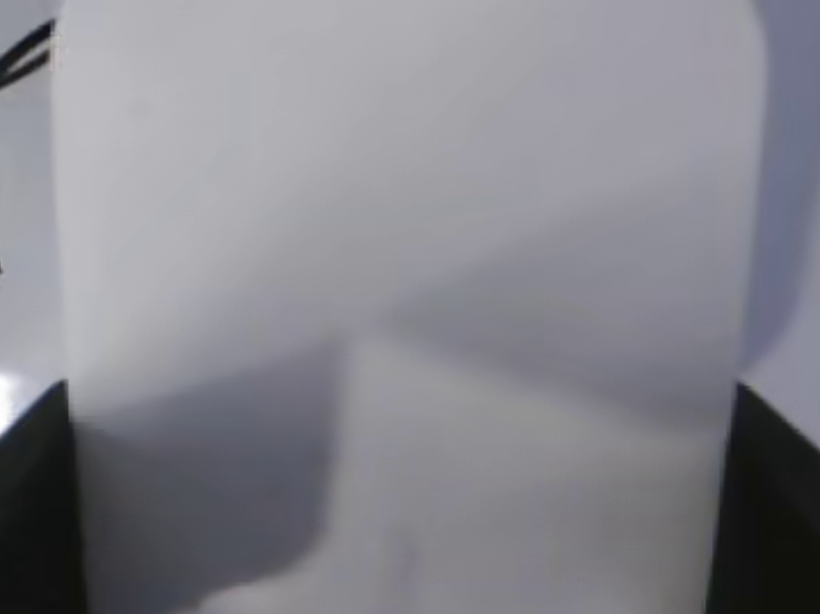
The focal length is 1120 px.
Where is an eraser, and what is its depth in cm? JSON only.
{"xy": [398, 254], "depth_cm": 9.7}
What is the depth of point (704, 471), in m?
0.10
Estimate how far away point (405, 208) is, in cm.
9.6
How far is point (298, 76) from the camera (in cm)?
9.4
